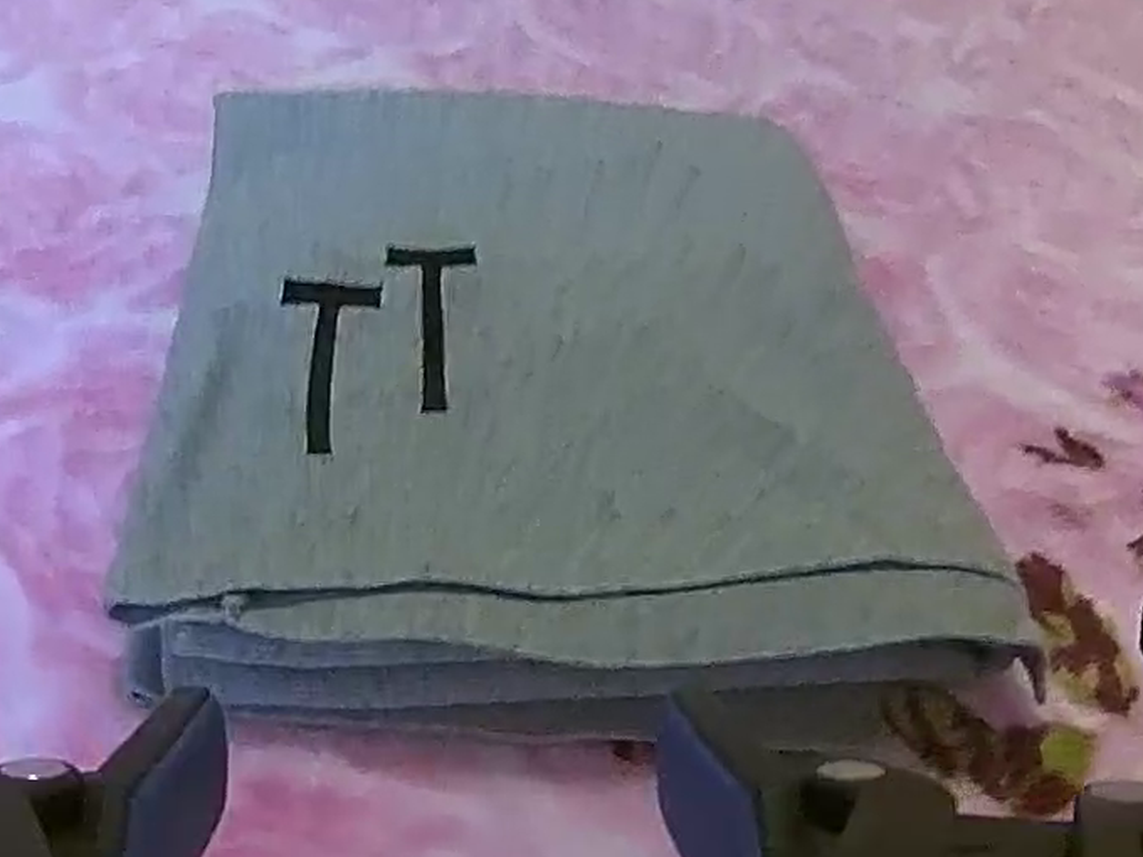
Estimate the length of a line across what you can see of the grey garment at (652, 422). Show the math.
Physical size ≈ 21.1 cm
Endpoints: (160, 393), (935, 440)
Size in the image = sqrt((935 - 160)^2 + (440 - 393)^2) = 776 px
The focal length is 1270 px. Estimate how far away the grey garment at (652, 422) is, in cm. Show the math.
Distance from the camera = focal length * physical size / size in the image = 1270 * 21.1 / 776 = 34.5 cm
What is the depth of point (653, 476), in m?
0.316
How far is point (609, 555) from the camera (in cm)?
29.5
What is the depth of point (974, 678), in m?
0.292
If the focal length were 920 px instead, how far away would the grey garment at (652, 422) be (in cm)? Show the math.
Distance from the camera = focal length * physical size / size in the image = 920 * 21.1 / 776 = 25.0 cm
